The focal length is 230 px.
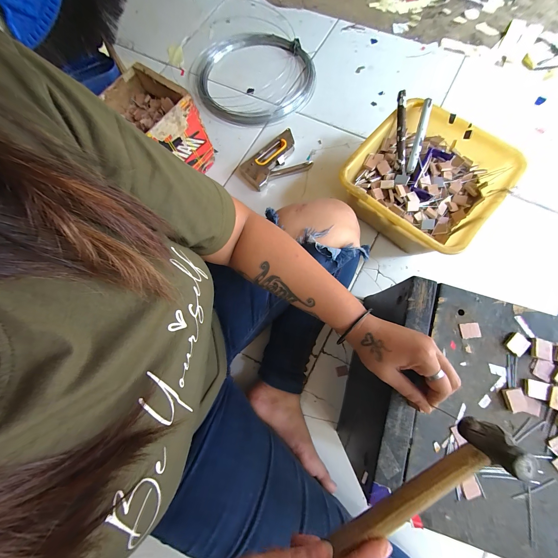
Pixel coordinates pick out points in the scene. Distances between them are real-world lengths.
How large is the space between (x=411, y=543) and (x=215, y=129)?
1.010 m

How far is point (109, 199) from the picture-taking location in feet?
0.498

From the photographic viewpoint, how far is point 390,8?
3.300ft

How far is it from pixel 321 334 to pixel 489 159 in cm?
49.9

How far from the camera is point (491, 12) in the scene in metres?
0.888

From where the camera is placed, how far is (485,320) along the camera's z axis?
0.998ft

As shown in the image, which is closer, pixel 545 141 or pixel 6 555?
pixel 6 555

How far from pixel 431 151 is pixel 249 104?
0.487m

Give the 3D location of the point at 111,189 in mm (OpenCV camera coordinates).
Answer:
(-111, -60, 155)

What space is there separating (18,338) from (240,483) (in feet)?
1.094

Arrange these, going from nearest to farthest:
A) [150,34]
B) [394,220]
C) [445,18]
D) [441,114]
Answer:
[394,220] < [441,114] < [150,34] < [445,18]

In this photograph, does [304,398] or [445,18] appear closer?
[304,398]

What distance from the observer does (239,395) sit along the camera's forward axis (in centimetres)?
40.1

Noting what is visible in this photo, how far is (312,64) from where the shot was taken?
2.259ft

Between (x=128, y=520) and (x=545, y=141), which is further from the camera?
(x=545, y=141)

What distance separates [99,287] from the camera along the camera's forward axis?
0.154 metres

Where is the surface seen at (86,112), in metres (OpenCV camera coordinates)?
(-0.123, -0.106, 0.149)

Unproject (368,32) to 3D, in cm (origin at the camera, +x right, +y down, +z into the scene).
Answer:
(27.1, -74.9, 71.1)

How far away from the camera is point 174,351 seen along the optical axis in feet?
0.629

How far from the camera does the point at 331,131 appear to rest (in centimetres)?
63.9

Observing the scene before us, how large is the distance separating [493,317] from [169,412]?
0.387 metres

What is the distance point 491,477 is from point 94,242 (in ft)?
1.467

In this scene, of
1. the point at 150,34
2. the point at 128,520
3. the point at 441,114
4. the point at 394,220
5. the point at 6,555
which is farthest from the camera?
the point at 150,34
